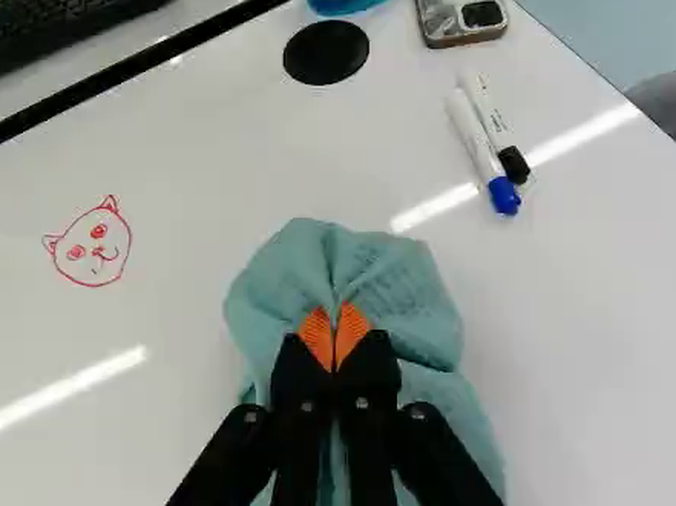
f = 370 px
- With 12 o'clock as straight ahead, which is closer to the direction of the red cat-face drawing for a viewer at the camera looking where it looks: 9 o'clock or 3 o'clock?
- 9 o'clock.
- Would a small pan to the right move the red cat-face drawing closer to the edge of the picture?
- Yes.
